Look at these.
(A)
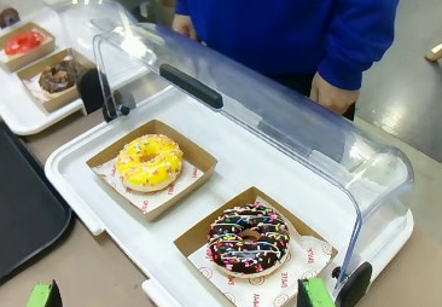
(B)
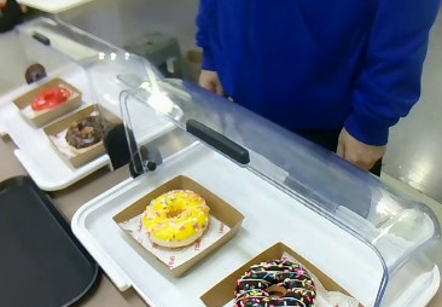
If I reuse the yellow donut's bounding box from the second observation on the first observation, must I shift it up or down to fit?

Up

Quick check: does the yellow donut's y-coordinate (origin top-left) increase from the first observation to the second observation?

Yes

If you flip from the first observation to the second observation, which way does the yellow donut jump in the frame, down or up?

Down

